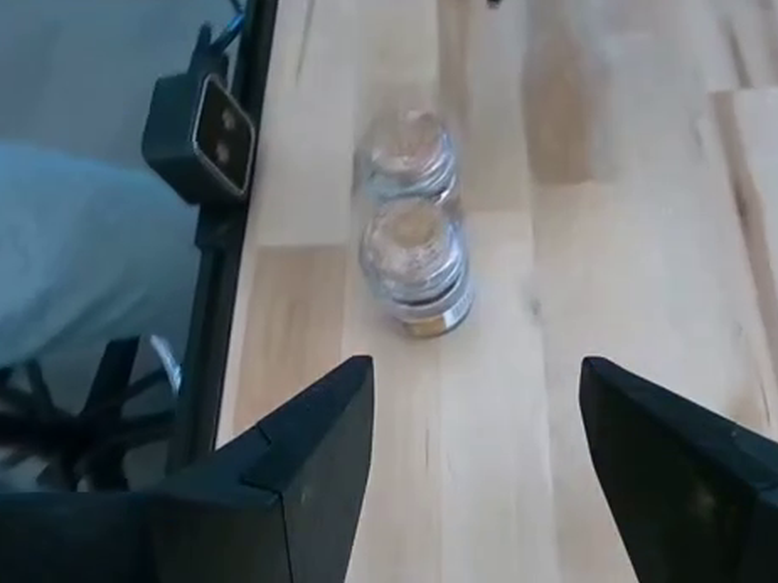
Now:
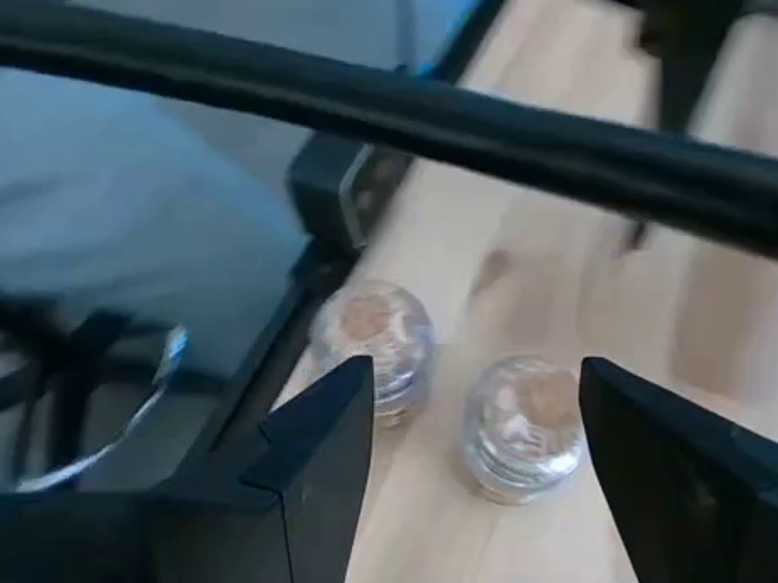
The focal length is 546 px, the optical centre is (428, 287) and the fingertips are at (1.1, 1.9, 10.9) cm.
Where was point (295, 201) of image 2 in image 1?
[163, 177]
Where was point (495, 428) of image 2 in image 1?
[385, 266]
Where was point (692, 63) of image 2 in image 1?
out of view
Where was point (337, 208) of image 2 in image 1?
[200, 166]
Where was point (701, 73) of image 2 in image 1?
out of view
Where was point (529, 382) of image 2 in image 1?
[394, 220]
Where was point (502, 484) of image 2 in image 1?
[419, 312]
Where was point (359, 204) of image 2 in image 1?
[219, 157]
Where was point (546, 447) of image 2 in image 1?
[425, 259]
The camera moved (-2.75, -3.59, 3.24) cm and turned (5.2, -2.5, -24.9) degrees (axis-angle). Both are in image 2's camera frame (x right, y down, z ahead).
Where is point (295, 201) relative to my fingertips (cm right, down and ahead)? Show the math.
Match in image 1: (163, 177)
Lens distortion: small
With the camera's turn undone = (163, 177) rotated by (-5.2, 2.5, 24.9) degrees = (254, 136)
Parallax in y = 136 - 201 = -65 px
Pixels from centre = 136 - 287 = -151 px
Depth = (focal length · move down - pixels from centre · move ahead) / parallax = (546 · (-3.59) - (-151) · 3.24) / (-65) = (-1960.14 - (-489.24)) / (-65) = -1470.9 / (-65) = 22.6 cm
Right of the camera = (x - centre x) · depth / focal length = (295 - 428) · 22.6 / 546 = -5.5 cm
Down from the camera = (y - centre y) · depth / focal length = (201 - 287) · 22.6 / 546 = -3.6 cm
Offset = (right, down, depth) - fingertips = (-5.5, -3.6, 22.6) - (1.1, 1.9, 10.9) = (-6.6, -5.5, 11.7) cm
Between the fingers? no
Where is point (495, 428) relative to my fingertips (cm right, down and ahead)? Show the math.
Match in image 1: (385, 266)
Lens distortion: small
With the camera's turn undone = (385, 266) rotated by (-5.2, 2.5, 24.9) degrees = (410, 303)
Parallax in y = 303 - 428 = -125 px
Pixels from centre = 303 - 287 = 16 px
Depth = (focal length · move down - pixels from centre · move ahead) / parallax = (546 · (-3.59) - 16 · 3.24) / (-125) = (-1960.14 - 51.84) / (-125) = -2011.98 / (-125) = 16.1 cm
Right of the camera = (x - centre x) · depth / focal length = (495 - 428) · 16.1 / 546 = 2.0 cm
Down from the camera = (y - centre y) · depth / focal length = (428 - 287) · 16.1 / 546 = 4.2 cm
Offset = (right, down, depth) - fingertips = (2.0, 4.2, 16.1) - (1.1, 1.9, 10.9) = (0.9, 2.3, 5.2) cm
Between the fingers? no
